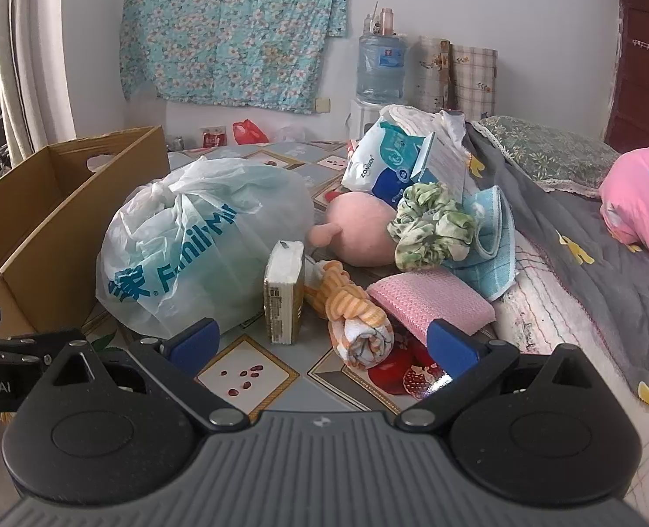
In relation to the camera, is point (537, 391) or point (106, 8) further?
point (106, 8)

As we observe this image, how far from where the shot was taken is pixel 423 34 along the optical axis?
144.1cm

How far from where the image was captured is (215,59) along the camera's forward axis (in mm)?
1560

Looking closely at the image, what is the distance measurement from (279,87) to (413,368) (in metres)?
1.82

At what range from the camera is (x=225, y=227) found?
0.28 m

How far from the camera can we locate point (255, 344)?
28.1cm

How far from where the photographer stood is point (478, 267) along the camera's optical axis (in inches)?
12.70

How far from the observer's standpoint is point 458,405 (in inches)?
2.45

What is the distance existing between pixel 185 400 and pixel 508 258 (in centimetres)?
32.4

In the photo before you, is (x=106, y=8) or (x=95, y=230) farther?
(x=106, y=8)

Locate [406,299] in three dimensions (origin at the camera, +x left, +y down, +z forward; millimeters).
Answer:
(-68, 30, 267)

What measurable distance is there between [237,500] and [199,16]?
2.10 m

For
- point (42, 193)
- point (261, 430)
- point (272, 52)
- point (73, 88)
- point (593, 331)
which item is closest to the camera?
point (261, 430)

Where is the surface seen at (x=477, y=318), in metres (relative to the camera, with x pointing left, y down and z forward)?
(-0.138, 0.051, 0.273)

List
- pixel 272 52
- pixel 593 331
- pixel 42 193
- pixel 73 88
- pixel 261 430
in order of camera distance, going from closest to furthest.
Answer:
1. pixel 261 430
2. pixel 593 331
3. pixel 42 193
4. pixel 73 88
5. pixel 272 52

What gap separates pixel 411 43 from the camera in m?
1.46

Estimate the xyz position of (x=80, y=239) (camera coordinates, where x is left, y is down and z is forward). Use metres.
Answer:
(0.261, -0.022, 0.280)

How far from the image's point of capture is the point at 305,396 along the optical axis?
0.25 metres

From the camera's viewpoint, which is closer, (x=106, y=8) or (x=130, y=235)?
(x=130, y=235)

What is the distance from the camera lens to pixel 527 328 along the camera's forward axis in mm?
255

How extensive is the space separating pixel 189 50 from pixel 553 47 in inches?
90.09

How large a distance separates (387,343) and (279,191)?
183 mm

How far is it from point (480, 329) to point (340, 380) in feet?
0.47
